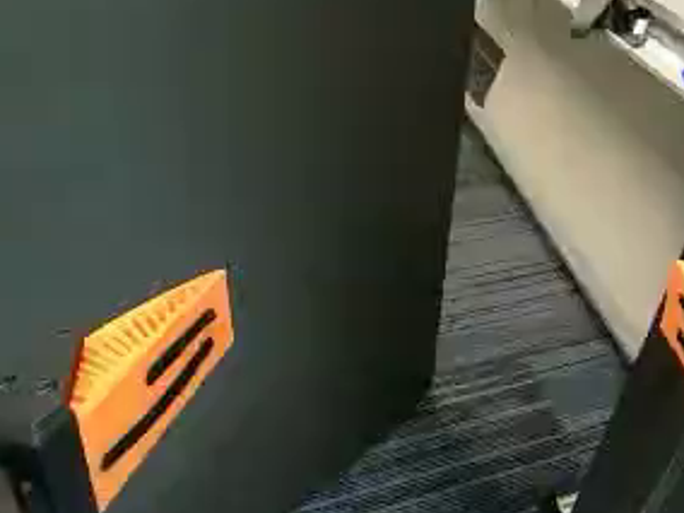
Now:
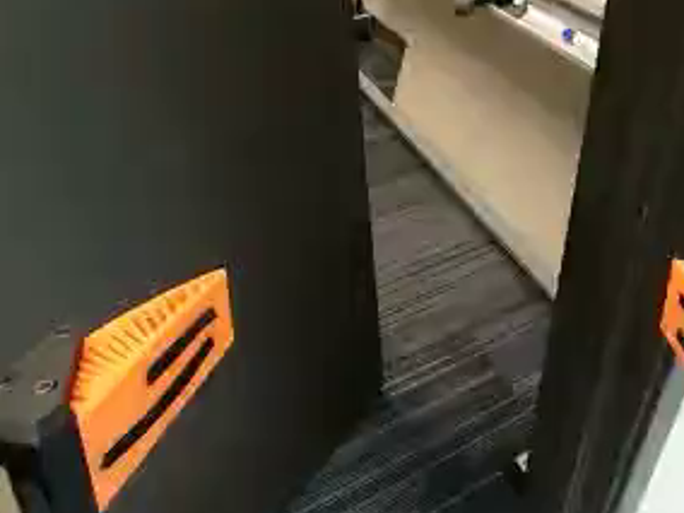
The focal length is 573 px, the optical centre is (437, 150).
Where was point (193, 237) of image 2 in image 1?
[287, 217]
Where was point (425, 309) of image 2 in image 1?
[485, 323]
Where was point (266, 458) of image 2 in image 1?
[310, 442]
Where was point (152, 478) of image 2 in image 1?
[207, 439]
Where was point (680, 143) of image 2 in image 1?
out of view
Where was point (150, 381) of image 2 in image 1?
on the gripper
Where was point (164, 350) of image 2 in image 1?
on the gripper
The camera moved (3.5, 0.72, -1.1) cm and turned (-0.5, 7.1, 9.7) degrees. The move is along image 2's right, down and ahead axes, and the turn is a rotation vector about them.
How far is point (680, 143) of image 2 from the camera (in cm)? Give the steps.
Match in image 1: out of view, so can't triangulate
Estimated depth ≈ 37.3 cm
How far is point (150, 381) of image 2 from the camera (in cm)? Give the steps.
Match in image 1: it moves with the camera, so can't triangulate
Estimated depth ≈ 14.1 cm
